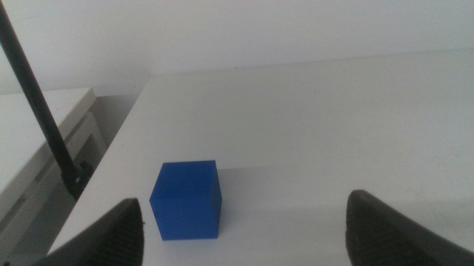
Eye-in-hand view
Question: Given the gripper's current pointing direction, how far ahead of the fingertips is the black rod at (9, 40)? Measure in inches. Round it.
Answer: Roughly 11 in ahead of the tips.

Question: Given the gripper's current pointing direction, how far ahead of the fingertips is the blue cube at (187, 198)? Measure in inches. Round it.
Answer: Roughly 5 in ahead of the tips.

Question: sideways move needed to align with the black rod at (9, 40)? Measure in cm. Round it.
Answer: It comes to 25 cm left.

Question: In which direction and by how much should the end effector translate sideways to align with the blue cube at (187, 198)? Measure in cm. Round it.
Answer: Estimate: 4 cm left.

